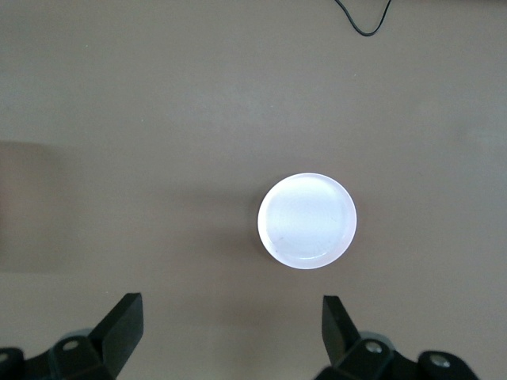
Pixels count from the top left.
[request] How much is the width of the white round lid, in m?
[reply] 0.185 m.
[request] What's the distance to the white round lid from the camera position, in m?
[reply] 0.589 m.
